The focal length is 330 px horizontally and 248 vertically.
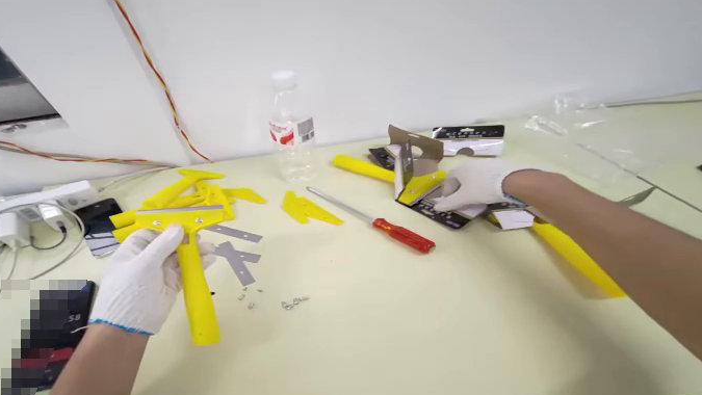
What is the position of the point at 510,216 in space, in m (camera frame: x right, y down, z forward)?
(0.211, 0.037, 0.508)

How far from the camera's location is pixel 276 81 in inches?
17.77

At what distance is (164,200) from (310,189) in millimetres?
242

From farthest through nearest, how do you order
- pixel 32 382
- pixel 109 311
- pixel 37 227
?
pixel 37 227 → pixel 32 382 → pixel 109 311

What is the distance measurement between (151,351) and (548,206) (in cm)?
46.9

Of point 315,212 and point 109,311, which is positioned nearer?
point 109,311

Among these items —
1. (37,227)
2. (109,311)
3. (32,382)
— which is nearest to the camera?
(109,311)

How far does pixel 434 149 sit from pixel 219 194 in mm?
389

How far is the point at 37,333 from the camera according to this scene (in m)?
0.319

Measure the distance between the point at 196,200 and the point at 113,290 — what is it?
284 mm

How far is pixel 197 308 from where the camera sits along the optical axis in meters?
0.296

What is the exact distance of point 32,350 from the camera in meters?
0.315

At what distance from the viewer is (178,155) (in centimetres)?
61.4

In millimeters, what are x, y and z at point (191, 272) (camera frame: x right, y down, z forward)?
(-166, 103, 312)

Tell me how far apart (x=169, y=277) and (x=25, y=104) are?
58.6 centimetres

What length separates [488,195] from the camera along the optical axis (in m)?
0.428

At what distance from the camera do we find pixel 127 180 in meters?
0.565

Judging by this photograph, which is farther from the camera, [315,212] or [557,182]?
[315,212]

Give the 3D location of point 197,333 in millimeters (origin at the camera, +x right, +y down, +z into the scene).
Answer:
(-150, 178, 288)

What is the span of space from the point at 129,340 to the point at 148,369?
3.56 inches

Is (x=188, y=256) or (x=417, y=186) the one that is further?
(x=417, y=186)

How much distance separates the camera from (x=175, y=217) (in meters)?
0.328

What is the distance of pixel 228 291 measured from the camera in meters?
0.390
